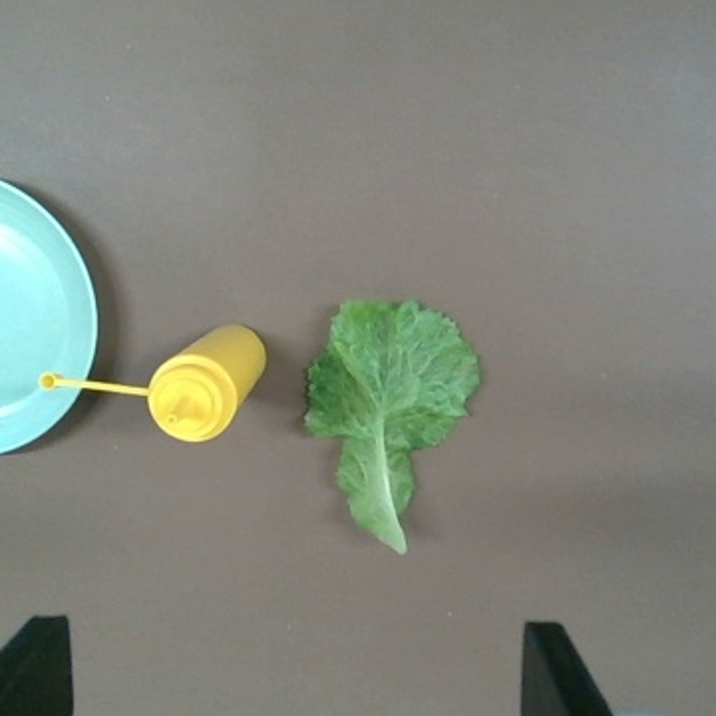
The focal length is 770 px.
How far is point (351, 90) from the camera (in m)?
0.52
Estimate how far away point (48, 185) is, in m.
0.53
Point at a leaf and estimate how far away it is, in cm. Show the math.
Position in the image: (392, 380)
Edge pixels: (343, 490), (425, 308)
Span in pixels = √((425 − 343)² + (490 − 308)²) = 200 px
Physical span ≈ 14.1 cm
Distance from the camera = focal length × physical span ÷ span in pixels = 770 × 14.1 ÷ 200 = 54.3 cm
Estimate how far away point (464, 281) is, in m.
0.54
